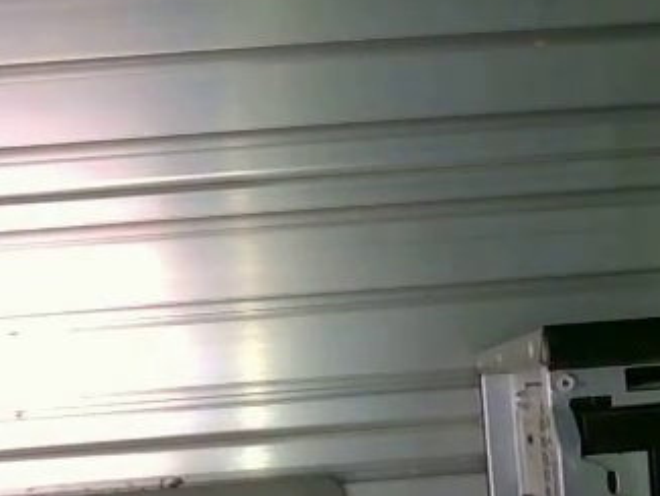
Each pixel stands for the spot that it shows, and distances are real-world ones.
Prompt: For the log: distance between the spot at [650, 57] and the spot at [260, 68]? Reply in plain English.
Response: About 18.6 centimetres apart.

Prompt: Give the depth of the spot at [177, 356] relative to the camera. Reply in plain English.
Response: About 37.7 centimetres.

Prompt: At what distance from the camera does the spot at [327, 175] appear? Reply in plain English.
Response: Depth: 38.5 centimetres.

